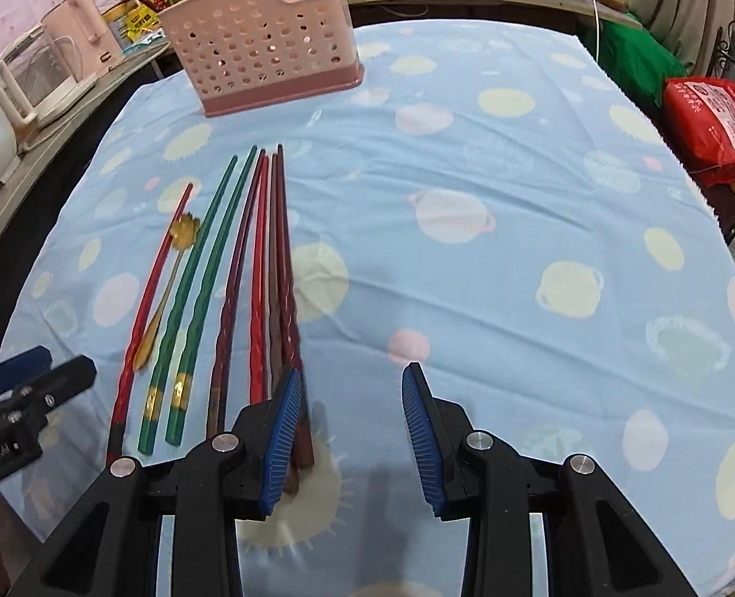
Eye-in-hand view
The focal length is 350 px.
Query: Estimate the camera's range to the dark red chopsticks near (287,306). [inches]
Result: 7.1
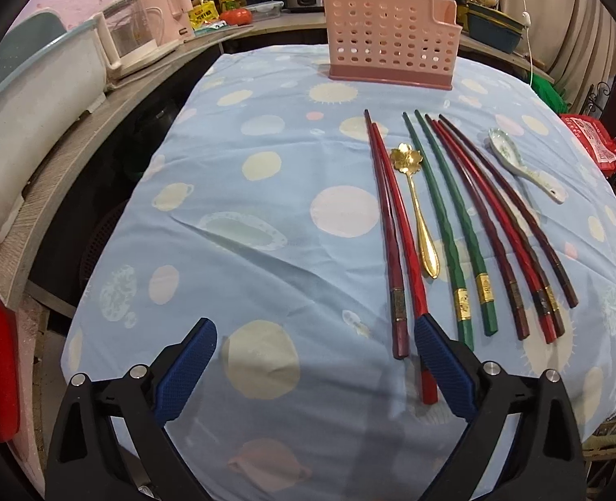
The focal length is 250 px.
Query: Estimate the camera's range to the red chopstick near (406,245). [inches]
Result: 6.0
